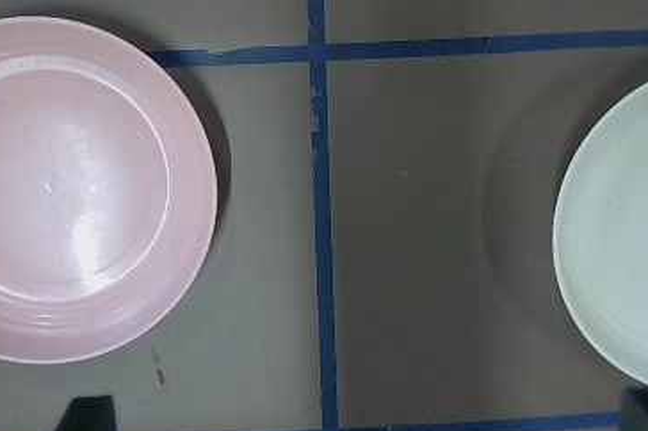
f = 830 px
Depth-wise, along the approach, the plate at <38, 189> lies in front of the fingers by 333 mm.
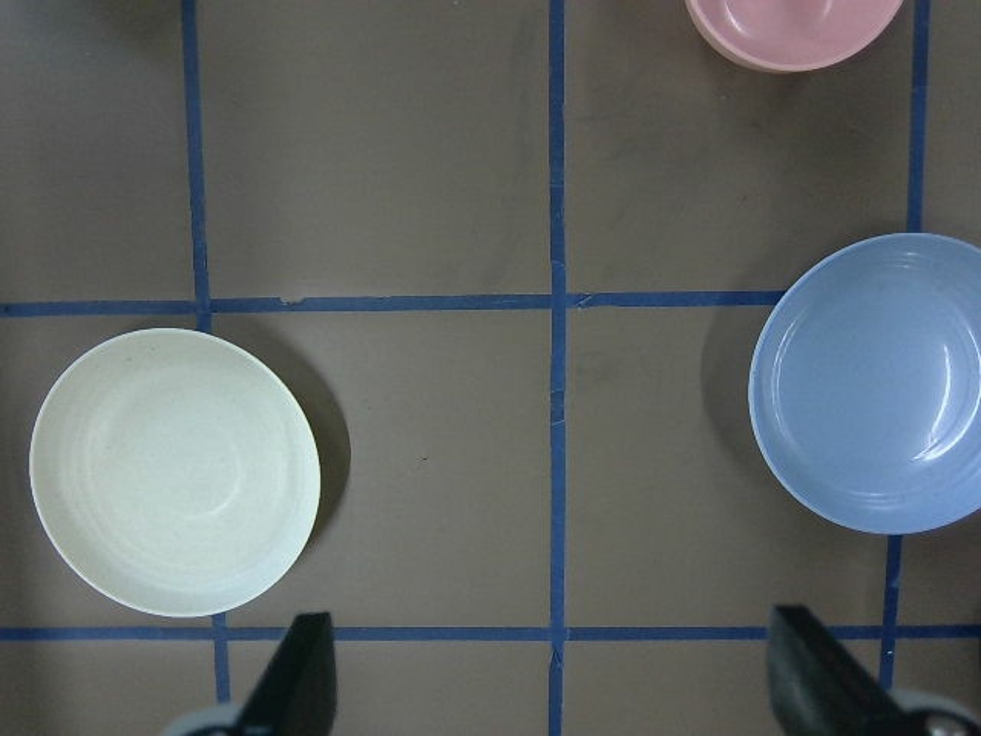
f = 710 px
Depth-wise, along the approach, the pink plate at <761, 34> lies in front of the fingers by 324 mm.
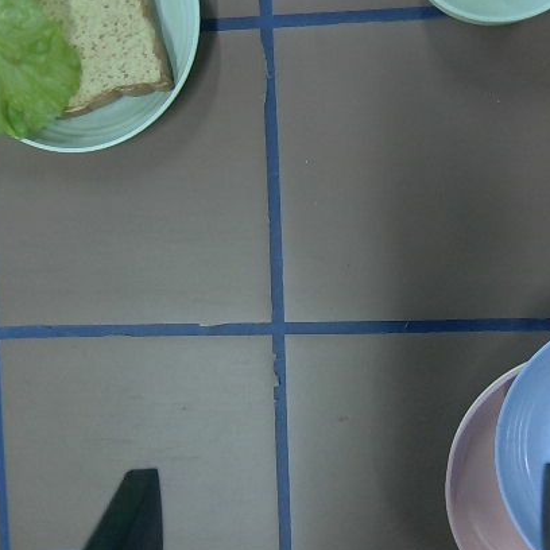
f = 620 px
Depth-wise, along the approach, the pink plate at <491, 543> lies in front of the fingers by 300 mm.
